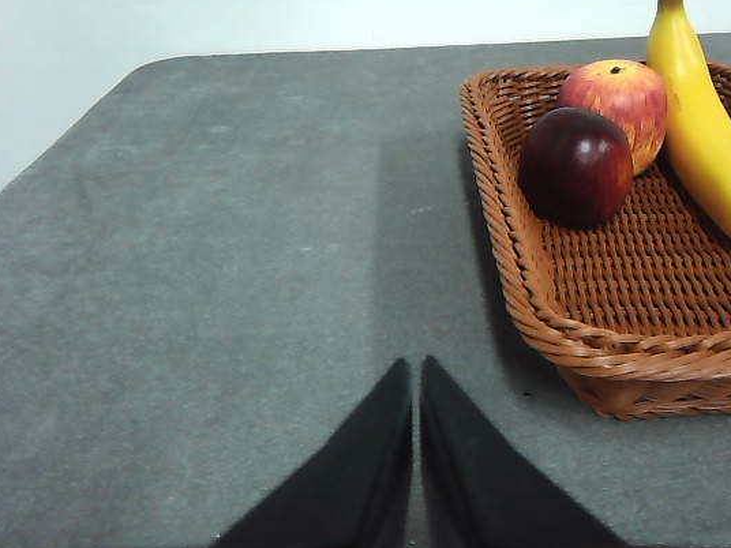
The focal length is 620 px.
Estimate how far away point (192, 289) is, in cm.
33.8
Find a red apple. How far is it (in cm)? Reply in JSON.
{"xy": [626, 90], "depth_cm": 36.5}
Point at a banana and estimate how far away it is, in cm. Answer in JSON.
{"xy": [723, 172], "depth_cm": 33.5}
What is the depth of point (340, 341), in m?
0.300
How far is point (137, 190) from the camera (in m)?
0.435
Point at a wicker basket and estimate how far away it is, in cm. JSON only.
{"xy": [659, 318], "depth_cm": 29.3}
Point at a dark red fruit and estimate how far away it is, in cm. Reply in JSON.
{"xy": [574, 165], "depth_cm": 33.0}
